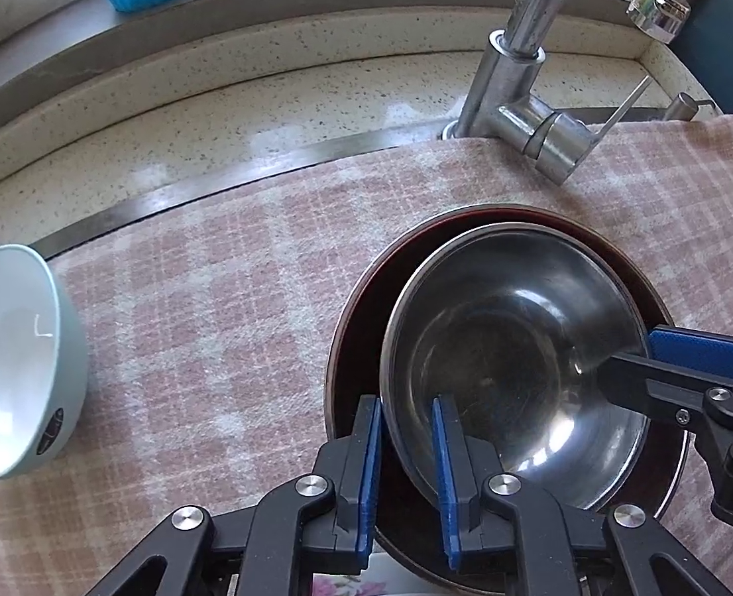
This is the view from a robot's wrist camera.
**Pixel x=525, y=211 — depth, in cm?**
14.9 centimeters

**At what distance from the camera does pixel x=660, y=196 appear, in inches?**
10.2 inches

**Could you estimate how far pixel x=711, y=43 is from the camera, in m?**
0.292 meters

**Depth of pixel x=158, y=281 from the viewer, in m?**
0.205 meters

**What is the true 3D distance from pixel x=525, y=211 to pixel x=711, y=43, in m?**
0.482 meters

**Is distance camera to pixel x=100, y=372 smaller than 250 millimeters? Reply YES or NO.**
YES

